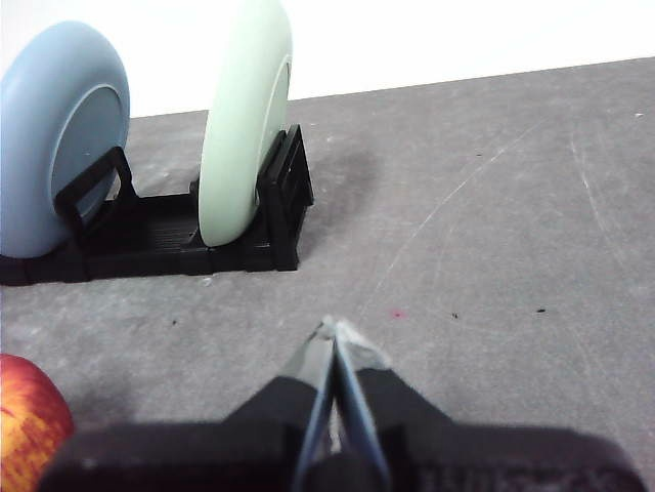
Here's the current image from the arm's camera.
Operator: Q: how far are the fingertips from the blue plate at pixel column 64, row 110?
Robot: 0.297 meters
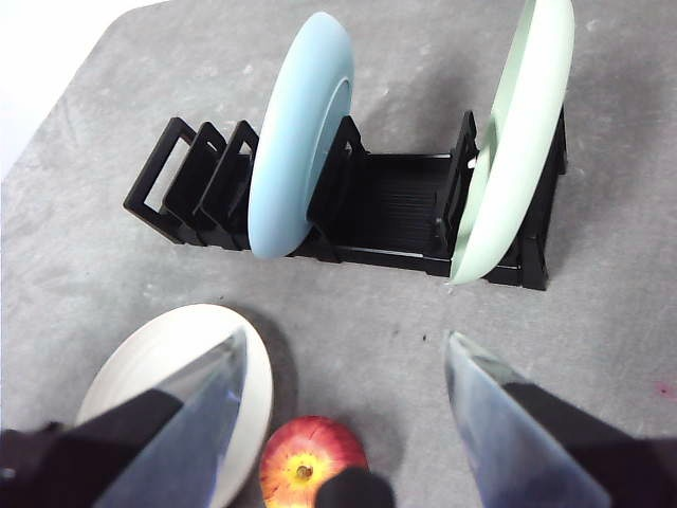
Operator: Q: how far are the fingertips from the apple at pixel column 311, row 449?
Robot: 0.207 meters
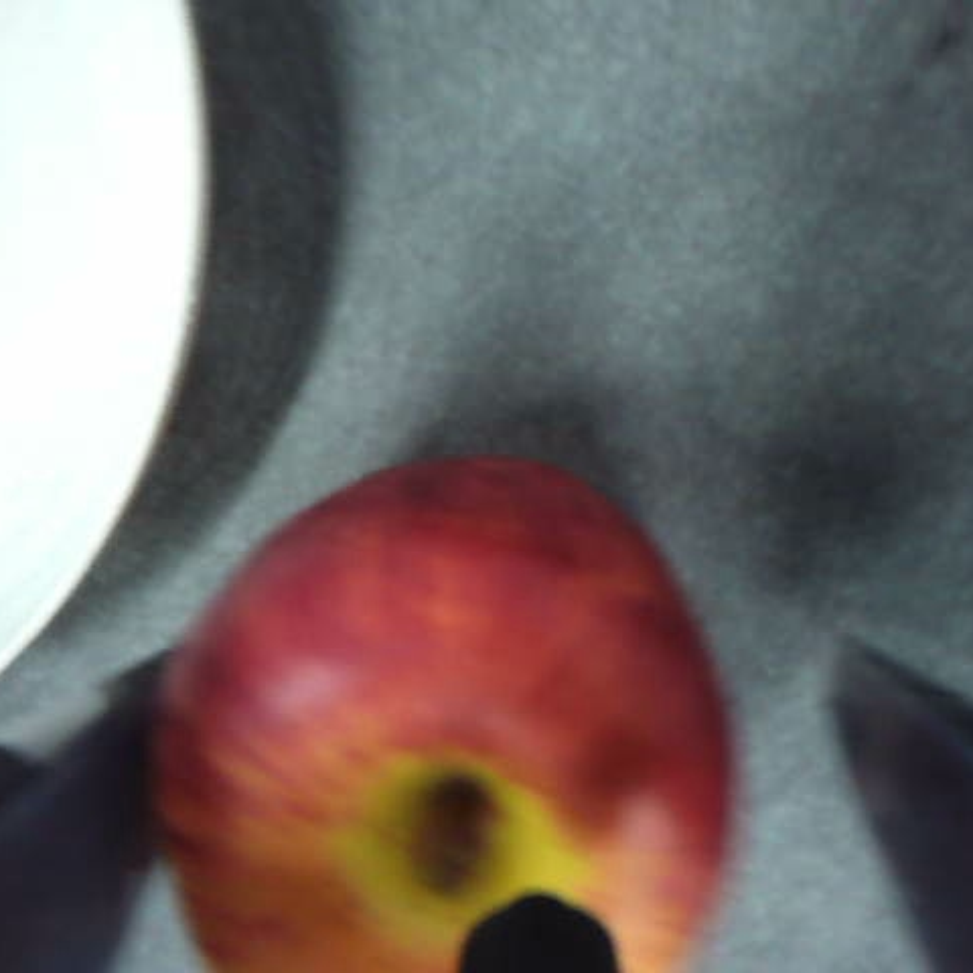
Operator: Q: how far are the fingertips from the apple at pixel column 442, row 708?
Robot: 0.043 meters
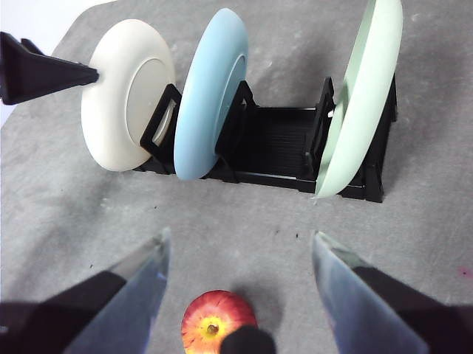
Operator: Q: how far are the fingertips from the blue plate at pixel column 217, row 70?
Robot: 0.215 meters
